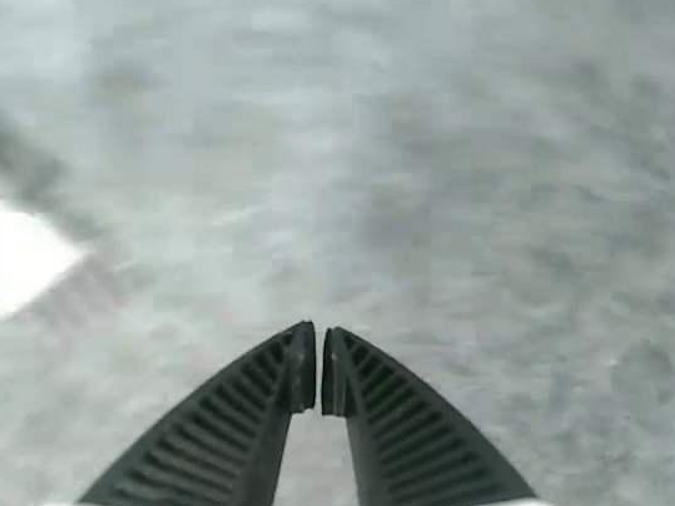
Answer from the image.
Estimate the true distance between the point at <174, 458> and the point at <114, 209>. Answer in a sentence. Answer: The vector from the point at <174, 458> to the point at <114, 209> has a length of 77 mm.
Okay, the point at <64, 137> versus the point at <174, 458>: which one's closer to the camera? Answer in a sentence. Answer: The nearer to the camera, of the point at <64, 137> and the point at <174, 458>, is the point at <174, 458>.
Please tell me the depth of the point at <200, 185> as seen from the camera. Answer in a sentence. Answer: From the look of it, the point at <200, 185> is 142 mm from the camera.
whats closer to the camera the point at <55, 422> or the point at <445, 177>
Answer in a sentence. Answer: Between the point at <55, 422> and the point at <445, 177>, the lens is nearest to the point at <445, 177>.
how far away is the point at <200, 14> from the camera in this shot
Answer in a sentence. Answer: The estimated depth of the point at <200, 14> from the camera is 128 mm.
